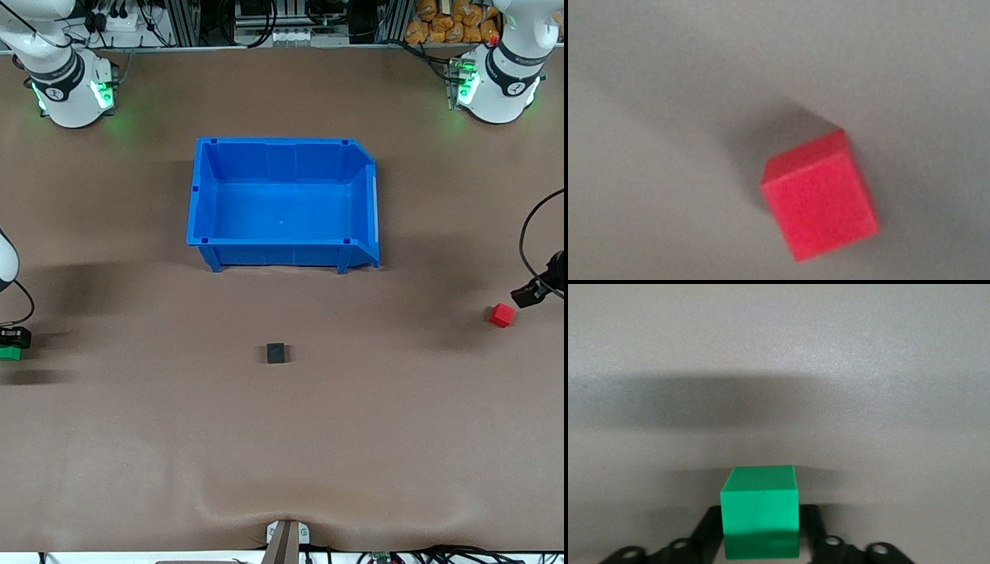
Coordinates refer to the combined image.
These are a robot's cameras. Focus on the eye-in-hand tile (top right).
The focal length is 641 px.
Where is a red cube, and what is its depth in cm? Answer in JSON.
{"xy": [821, 198], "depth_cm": 21.7}
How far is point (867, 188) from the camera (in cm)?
24.1
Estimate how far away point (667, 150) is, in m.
0.241
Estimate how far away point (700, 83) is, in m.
0.232
